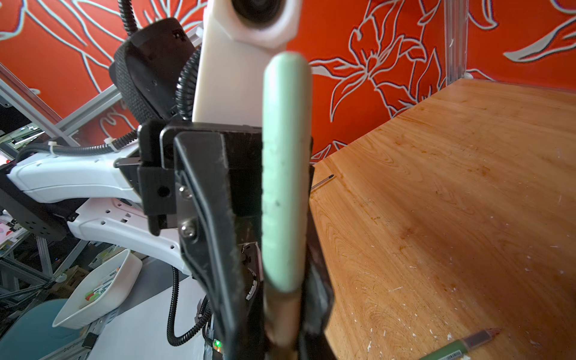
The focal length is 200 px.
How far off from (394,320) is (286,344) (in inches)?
11.92

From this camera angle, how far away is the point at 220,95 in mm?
110

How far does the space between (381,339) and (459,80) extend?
0.692 m

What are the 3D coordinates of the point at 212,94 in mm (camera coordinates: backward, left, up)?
(-109, 37, 41)

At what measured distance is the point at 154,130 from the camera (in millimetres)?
106

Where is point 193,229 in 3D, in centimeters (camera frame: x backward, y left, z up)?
(-8.7, 3.8, -2.2)

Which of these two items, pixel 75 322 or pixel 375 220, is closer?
pixel 375 220

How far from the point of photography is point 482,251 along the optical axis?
29.2 cm

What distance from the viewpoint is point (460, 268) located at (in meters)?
0.290

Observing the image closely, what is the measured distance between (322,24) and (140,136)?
0.558m

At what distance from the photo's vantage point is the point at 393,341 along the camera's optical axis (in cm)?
26.9

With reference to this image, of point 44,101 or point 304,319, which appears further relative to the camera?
point 44,101

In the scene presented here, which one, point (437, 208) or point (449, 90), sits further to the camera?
point (449, 90)

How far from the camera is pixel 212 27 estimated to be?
3.95 inches

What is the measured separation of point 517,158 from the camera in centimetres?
36.2

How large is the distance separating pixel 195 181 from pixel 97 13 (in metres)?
0.588

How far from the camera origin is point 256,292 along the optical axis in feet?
0.272

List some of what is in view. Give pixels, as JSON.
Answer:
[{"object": "cap", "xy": [285, 171]}, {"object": "tan pen", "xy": [282, 311]}]
